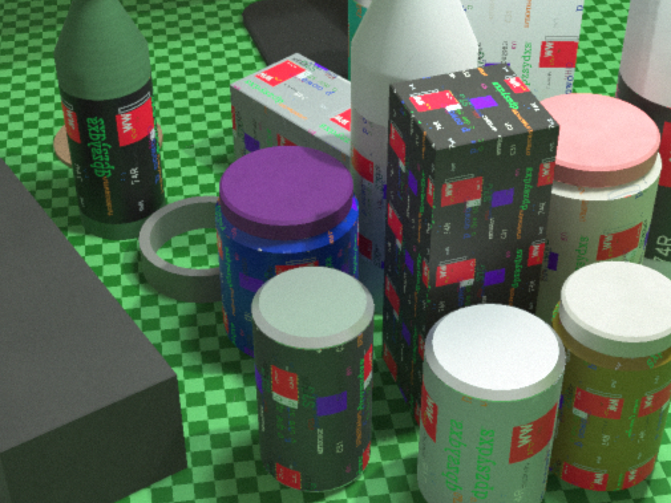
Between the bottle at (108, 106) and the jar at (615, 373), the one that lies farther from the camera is the bottle.
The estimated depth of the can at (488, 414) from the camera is sixty-five centimetres.
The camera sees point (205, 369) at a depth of eighty-one centimetres.
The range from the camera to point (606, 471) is seventy-two centimetres.
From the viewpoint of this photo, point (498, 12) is ninety-two centimetres away.
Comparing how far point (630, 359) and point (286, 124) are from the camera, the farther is point (286, 124).
